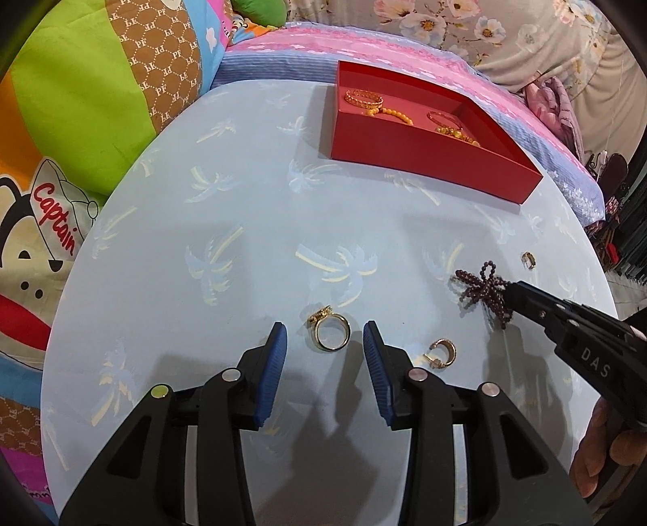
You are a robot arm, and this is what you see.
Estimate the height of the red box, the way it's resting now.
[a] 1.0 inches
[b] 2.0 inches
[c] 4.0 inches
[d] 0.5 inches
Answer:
b
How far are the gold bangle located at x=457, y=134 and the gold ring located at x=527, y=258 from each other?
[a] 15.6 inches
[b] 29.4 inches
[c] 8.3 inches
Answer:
c
